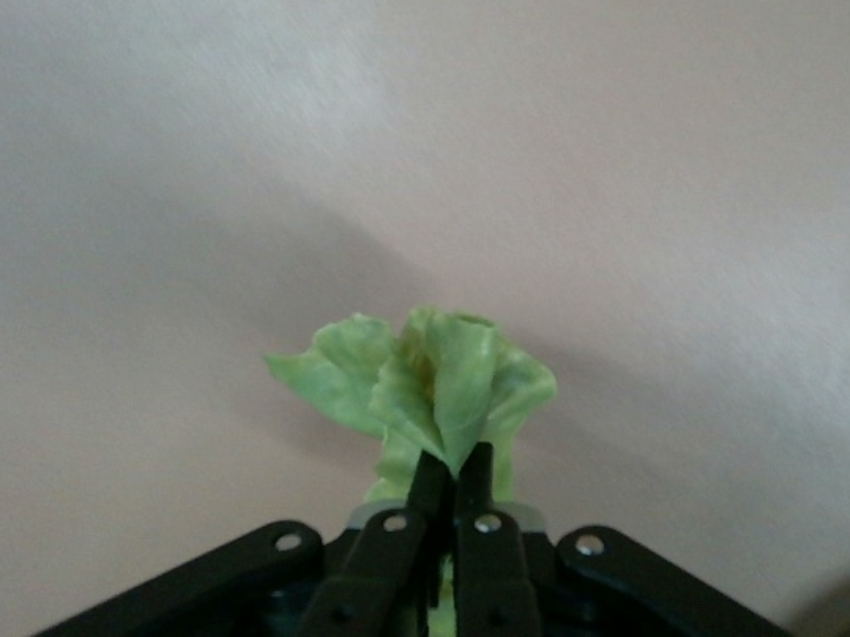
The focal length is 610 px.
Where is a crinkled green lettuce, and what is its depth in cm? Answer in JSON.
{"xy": [439, 388], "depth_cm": 15.6}
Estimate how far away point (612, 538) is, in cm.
11.1
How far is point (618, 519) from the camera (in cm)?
26.1
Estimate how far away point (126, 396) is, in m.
0.253
